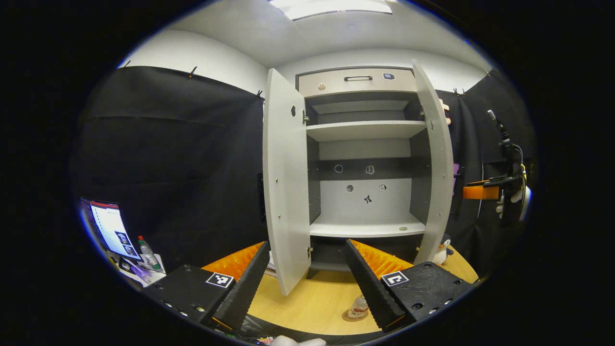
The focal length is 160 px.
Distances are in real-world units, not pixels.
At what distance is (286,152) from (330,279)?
72.1 centimetres

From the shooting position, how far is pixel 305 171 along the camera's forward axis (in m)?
0.519

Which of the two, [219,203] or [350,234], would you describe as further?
[219,203]

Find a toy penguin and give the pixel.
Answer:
(441,252)

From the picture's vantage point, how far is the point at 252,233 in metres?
1.002

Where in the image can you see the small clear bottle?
[358, 305]

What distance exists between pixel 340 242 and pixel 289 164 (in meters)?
0.635

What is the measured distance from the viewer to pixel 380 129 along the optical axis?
52.0 centimetres

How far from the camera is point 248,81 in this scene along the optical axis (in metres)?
1.270

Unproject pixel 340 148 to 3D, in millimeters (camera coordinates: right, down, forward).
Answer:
(145, -151, 739)

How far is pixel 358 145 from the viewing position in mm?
714

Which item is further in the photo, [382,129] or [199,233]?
[199,233]

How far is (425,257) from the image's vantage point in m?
0.353

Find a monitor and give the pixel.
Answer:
(111, 228)

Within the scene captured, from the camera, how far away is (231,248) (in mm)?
834

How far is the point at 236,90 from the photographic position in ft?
2.804

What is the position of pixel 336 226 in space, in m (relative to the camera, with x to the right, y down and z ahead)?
(0.105, 0.235, 0.607)

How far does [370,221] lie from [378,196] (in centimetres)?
16.0

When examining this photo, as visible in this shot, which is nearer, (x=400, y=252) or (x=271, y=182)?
(x=271, y=182)

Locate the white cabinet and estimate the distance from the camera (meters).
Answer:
(367, 158), 0.709 meters

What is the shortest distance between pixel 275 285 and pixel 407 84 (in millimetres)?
1186
